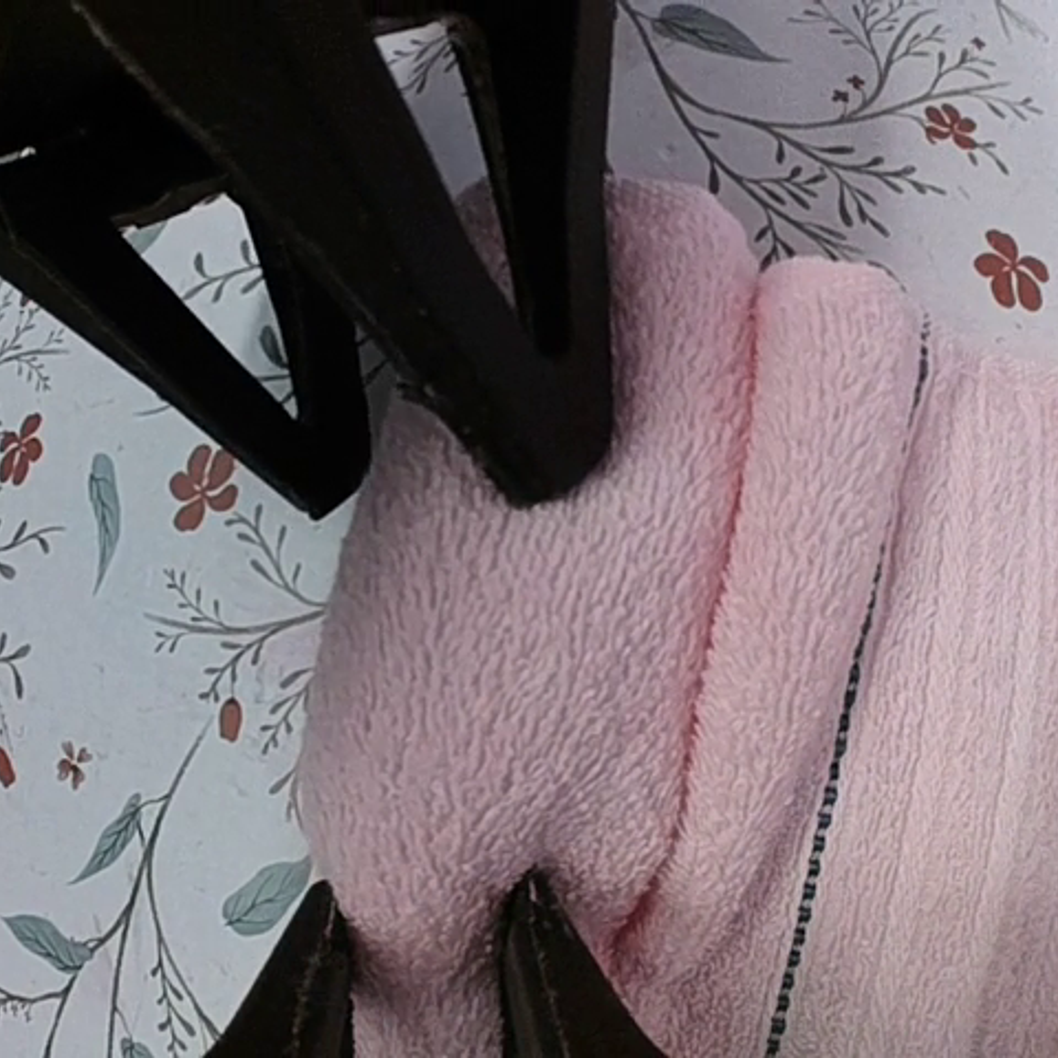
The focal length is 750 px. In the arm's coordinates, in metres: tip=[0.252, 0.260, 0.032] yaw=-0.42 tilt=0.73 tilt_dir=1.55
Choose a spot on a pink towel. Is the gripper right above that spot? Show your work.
Pink towel: pixel (779, 688)
Spot straight below the gripper: (427, 909)
Gap right in the image ~ 0.047 m
Gap up in the image ~ 0.027 m
Image right, in the arm's axes = (cos(yaw), sin(yaw)) = (cos(-0.42), sin(-0.42)) = (0.913, -0.408)
Image up, in the arm's axes = (-sin(yaw), cos(yaw)) = (0.408, 0.913)
Move = gap right * image right + gap up * image up = 0.047 * (0.913, -0.408) + 0.027 * (0.408, 0.913) = (0.054, 0.005) m
Target = tip + move = (0.252, 0.260) + (0.054, 0.005) = (0.306, 0.265) m
Length of the move = sqrt(0.054**2 + 0.005**2) = 0.054 m
Lined up (within 0.02 m)? 0.054 >= 0.02, so no
